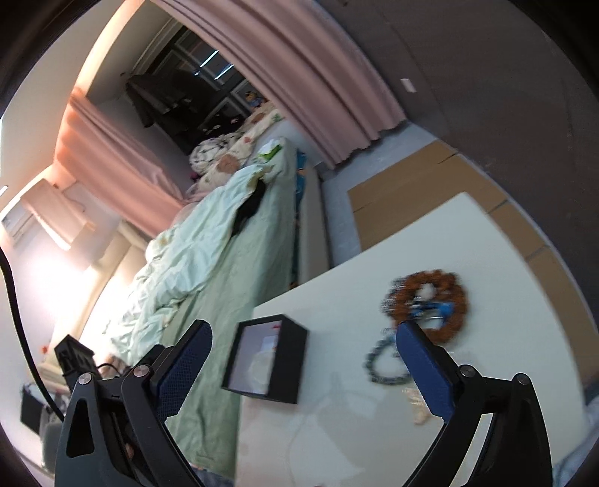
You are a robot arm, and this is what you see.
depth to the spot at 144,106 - 1418 mm
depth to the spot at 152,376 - 62 mm
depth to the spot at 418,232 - 299 mm
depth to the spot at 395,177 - 1138 mm
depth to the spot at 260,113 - 2046 mm
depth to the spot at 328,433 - 210 mm
